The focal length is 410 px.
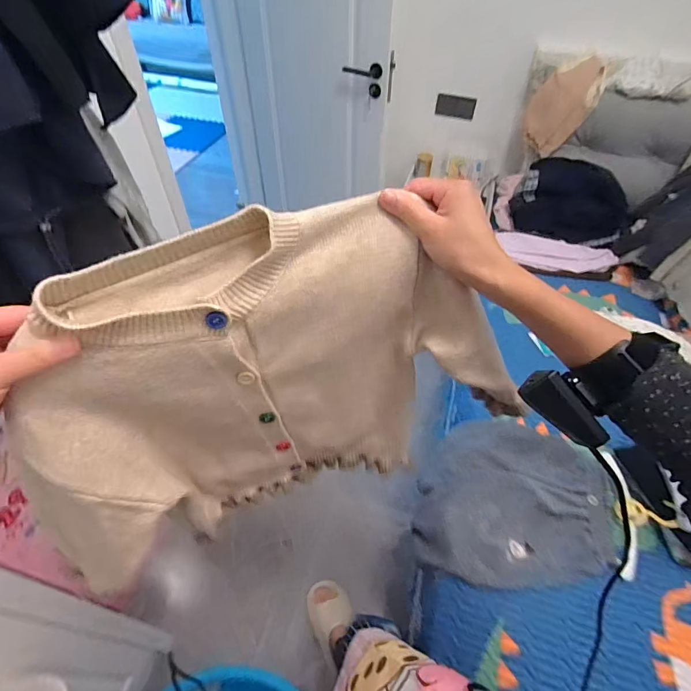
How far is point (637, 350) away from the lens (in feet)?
0.985

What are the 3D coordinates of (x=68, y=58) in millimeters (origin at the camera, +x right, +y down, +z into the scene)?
(-362, -376, 536)

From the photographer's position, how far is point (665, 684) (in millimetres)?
704

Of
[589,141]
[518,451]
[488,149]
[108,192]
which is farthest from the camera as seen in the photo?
[488,149]

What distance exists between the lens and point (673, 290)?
47.62 inches

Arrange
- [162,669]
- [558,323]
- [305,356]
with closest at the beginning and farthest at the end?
[558,323], [305,356], [162,669]

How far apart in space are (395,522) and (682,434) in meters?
1.390

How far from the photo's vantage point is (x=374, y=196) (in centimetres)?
34.4

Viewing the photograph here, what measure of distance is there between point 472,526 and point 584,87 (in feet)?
4.664

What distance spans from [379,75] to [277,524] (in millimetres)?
1569

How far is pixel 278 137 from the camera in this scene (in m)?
1.911

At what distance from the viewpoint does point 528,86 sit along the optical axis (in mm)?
1499

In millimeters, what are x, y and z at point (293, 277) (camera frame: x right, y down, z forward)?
(-42, -55, 332)

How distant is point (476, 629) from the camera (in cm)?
76.9

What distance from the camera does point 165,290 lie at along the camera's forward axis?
0.304m

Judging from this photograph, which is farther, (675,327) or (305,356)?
(675,327)

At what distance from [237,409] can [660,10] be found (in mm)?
1678

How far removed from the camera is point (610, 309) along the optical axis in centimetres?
127.4

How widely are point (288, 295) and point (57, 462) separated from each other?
0.208 metres

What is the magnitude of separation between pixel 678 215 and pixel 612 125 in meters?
0.441

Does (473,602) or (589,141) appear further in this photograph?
(589,141)

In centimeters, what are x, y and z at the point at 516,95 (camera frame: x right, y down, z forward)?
(64.9, -94.8, 155.2)

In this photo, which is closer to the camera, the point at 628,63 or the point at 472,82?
the point at 628,63
